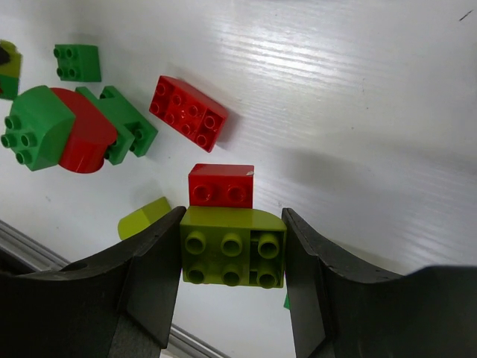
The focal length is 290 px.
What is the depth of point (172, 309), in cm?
12.3
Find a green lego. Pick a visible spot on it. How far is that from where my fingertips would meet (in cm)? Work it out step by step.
Where the fingertips would meet: at (233, 214), depth ≈ 14.9 cm
Green lego: at (78, 60), depth ≈ 25.1 cm
Forward = object depth - fingertip depth = 25.1 - 14.9 = 10.2 cm
Right of the fingertips ≈ -13.9 cm
Down from the fingertips ≈ -12.0 cm
Total distance = √(forward² + right² + down²) = √(10.2² + (-13.9)² + (-12.0)²) = 21.0 cm
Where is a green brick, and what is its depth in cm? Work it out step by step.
Position in the image: (232, 246)
Opposite edges: (230, 285), (234, 208)
Apparent size = √((234 - 230)² + (285 - 208)²) = 77 px
True size ≈ 3.5 cm
Distance = focal length × true size / apparent size = 290 × 3.5 / 77 = 13.2 cm
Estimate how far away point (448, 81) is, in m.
0.165
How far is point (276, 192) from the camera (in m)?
0.231
